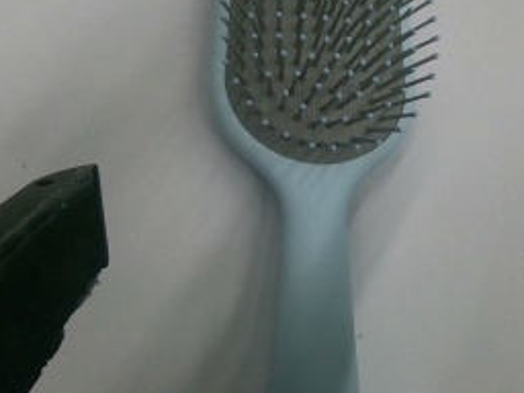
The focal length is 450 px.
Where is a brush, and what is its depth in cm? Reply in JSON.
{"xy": [320, 76], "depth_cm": 14.5}
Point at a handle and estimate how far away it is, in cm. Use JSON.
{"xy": [314, 371], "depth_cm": 12.9}
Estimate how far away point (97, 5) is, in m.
0.168
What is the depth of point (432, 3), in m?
0.187
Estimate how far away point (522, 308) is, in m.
0.157
